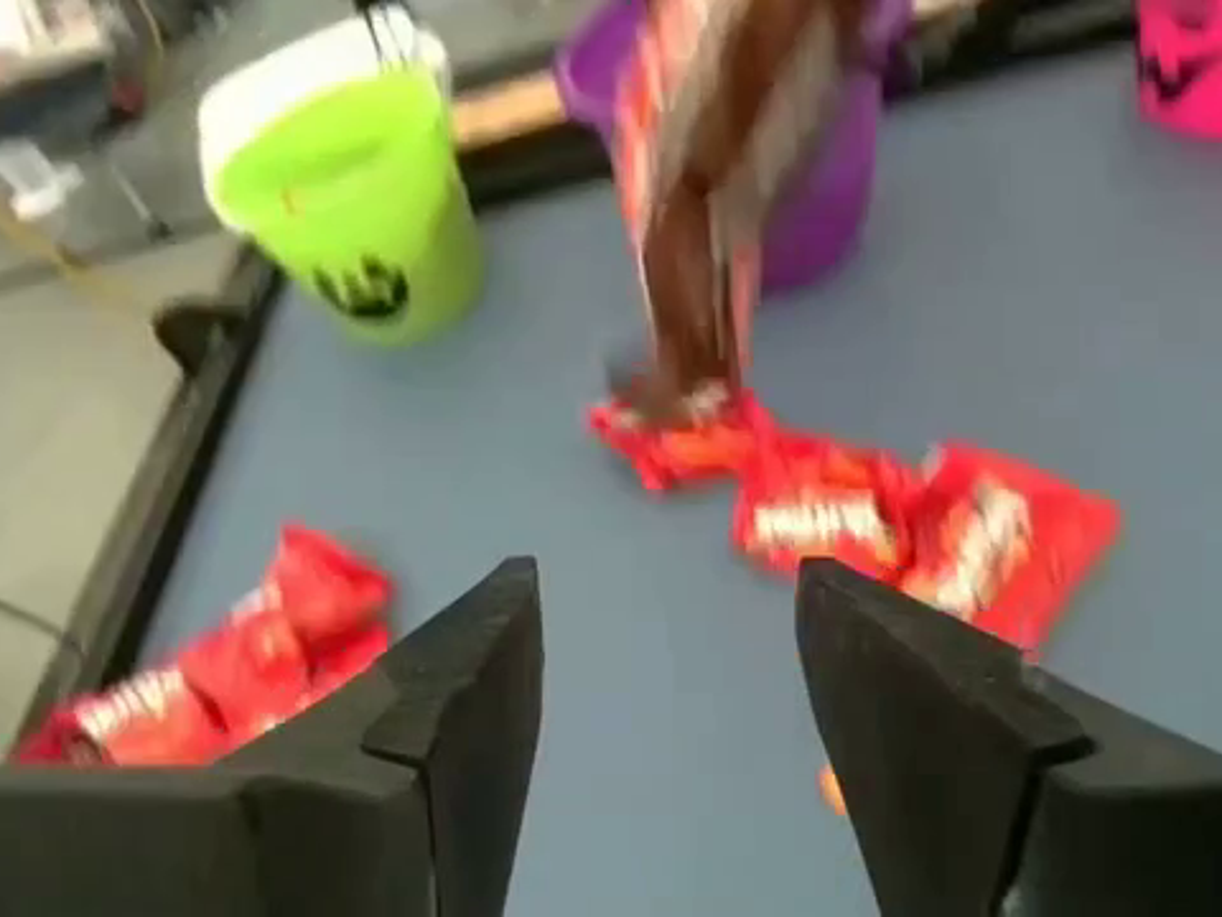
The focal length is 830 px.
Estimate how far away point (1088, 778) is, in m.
0.056
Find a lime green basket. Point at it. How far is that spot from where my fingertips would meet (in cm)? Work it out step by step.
Where the fingertips would meet: at (674, 612), depth ≈ 11.0 cm
Lime green basket: at (372, 194), depth ≈ 45.2 cm
Forward = object depth - fingertip depth = 45.2 - 11.0 = 34.2 cm
Right of the fingertips ≈ -13.3 cm
Down from the fingertips ≈ -16.9 cm
Total distance = √(forward² + right² + down²) = √(34.2² + (-13.3)² + (-16.9)²) = 40.4 cm
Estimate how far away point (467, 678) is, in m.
0.071
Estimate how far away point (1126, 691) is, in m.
0.281
